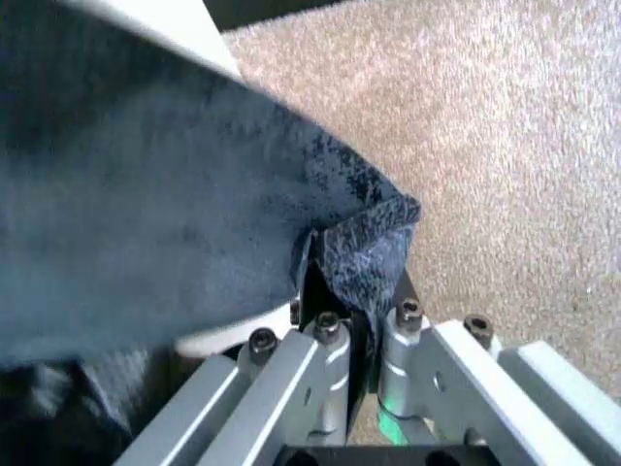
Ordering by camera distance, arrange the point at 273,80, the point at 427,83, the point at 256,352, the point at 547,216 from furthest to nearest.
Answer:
the point at 273,80 → the point at 427,83 → the point at 547,216 → the point at 256,352

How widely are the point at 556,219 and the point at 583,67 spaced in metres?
0.106

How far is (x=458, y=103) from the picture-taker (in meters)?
0.299

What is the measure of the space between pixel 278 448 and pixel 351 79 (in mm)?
342

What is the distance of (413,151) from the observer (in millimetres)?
304

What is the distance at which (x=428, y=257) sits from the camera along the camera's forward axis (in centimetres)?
27.4

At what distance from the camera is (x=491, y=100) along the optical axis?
0.941 ft

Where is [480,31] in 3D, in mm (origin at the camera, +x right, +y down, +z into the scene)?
(172, -151, 308)

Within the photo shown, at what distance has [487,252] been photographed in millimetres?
256

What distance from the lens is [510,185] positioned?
262 mm

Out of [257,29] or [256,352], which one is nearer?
[256,352]

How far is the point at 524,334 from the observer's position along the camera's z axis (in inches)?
9.11

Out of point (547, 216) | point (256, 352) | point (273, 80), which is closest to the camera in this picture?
point (256, 352)

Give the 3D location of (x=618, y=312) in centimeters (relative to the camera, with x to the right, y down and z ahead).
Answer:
(21.5, 4.0, 21.4)

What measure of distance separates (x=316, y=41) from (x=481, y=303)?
0.968 feet

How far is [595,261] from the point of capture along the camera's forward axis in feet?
0.742

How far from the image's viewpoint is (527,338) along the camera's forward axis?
230mm

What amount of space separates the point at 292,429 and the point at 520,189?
10.58 inches

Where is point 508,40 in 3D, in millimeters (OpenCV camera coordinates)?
(191, -138, 294)

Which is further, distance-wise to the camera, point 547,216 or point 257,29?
point 257,29

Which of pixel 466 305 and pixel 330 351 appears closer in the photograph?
pixel 330 351

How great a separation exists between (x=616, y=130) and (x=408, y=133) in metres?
0.157

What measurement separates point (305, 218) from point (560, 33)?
31.2 cm
